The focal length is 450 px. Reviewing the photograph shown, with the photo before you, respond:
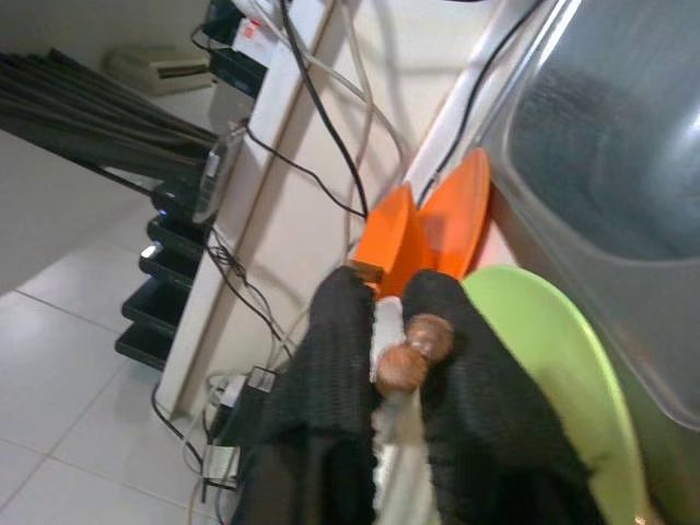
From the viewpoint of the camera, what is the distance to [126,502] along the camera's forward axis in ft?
2.173

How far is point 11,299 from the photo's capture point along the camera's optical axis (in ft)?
2.810

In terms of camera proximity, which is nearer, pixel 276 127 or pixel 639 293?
pixel 639 293

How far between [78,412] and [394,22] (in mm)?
774

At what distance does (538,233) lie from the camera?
259 mm

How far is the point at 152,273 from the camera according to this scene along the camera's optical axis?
0.710 m

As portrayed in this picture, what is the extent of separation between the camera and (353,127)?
53.1cm

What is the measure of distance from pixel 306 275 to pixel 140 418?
0.427 m

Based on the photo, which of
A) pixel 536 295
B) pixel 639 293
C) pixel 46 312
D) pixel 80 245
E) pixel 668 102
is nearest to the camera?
pixel 639 293

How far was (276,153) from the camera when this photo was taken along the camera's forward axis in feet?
1.697

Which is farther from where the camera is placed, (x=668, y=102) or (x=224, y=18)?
(x=224, y=18)

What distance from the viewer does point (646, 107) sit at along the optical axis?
0.389 metres

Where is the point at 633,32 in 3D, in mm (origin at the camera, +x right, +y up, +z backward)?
(243, 203, -372)

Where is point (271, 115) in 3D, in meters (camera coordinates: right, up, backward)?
(-0.095, 0.177, -0.507)

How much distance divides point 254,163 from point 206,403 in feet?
1.388

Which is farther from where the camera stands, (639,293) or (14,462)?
(14,462)

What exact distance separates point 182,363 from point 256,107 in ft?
1.462

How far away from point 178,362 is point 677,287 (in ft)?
2.361

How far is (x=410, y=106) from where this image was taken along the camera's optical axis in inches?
20.60

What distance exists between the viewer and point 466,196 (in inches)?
15.18

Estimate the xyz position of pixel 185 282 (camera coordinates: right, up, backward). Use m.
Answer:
(-0.273, -0.026, -0.709)

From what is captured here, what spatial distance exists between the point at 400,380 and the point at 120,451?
2.664 feet

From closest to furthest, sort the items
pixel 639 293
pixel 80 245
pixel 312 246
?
pixel 639 293 < pixel 312 246 < pixel 80 245
